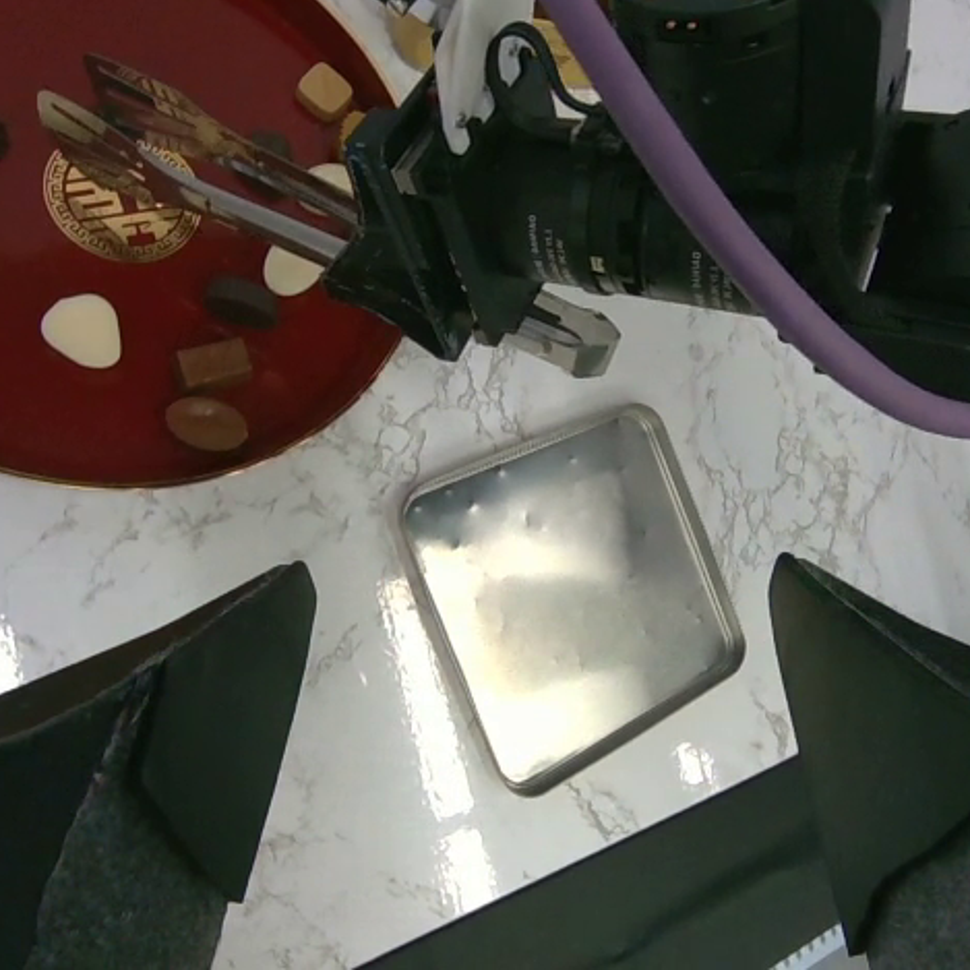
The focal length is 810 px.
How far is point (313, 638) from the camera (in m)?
0.415
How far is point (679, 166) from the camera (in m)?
0.144
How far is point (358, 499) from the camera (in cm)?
43.5
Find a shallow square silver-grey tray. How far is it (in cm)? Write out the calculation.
Position in the image: (565, 598)
Edges: (513, 443), (627, 740)
Apparent size = √((627 - 513)² + (740 - 443)²) = 318 px
True size ≈ 19.1 cm
Depth = focal length × true size / apparent size = 810 × 19.1 / 318 = 48.7 cm
